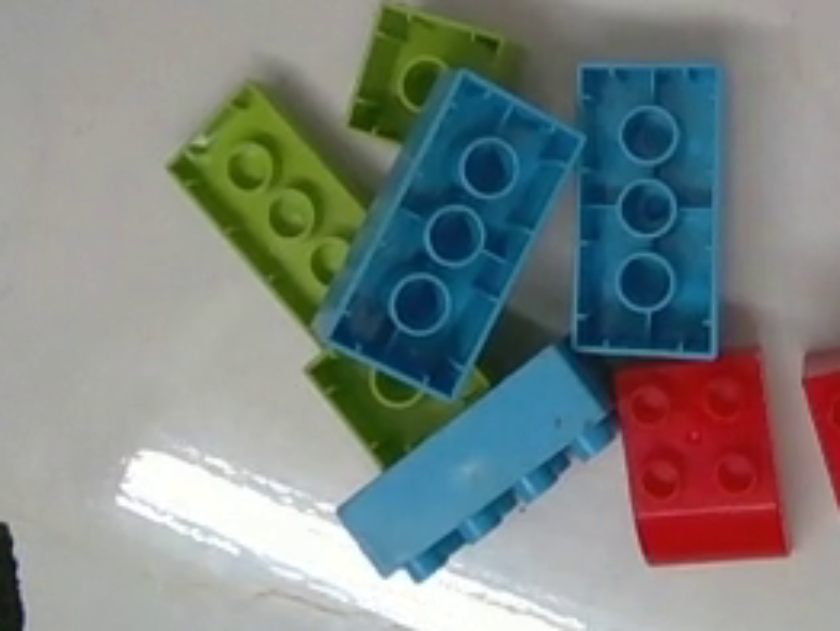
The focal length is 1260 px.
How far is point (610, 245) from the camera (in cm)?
28.0
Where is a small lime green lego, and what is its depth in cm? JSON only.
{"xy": [415, 49], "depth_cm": 29.2}
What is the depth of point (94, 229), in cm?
33.4
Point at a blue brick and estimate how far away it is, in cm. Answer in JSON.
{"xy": [485, 161], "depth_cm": 27.2}
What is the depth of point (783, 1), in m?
0.29
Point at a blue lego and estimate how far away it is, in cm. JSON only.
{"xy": [498, 456], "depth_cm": 27.1}
